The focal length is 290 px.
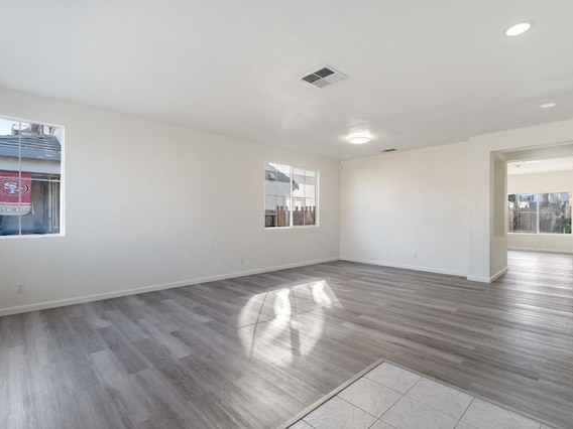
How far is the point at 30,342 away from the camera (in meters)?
2.88

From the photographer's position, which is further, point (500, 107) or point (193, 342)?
point (500, 107)

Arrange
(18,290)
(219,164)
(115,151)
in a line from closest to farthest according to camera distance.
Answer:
(18,290)
(115,151)
(219,164)

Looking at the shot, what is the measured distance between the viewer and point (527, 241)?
33.8 feet

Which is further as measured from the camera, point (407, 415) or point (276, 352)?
point (276, 352)

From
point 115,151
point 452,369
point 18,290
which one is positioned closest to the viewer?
point 452,369

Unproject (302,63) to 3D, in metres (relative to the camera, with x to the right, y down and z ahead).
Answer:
(0.16, -1.49, 2.89)

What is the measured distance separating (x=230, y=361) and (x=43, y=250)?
309 centimetres

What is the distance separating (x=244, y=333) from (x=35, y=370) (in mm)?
1743

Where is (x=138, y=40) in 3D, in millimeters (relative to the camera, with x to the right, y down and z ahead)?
(-1280, -1508, 2541)

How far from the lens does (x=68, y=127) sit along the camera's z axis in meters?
3.98

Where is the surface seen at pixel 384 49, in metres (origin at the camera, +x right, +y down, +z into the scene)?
(0.89, -1.49, 2.63)

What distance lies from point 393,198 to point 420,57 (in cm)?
465

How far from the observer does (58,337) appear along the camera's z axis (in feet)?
9.84

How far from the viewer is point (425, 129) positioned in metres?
5.08

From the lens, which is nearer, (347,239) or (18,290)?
(18,290)

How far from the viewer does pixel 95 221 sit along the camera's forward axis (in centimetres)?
420

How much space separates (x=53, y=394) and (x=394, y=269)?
6207 millimetres

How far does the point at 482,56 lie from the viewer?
272 cm

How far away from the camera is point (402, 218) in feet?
22.7

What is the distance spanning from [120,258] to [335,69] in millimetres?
3980

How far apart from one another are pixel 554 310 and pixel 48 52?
653 cm

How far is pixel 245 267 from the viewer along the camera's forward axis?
6.02 metres
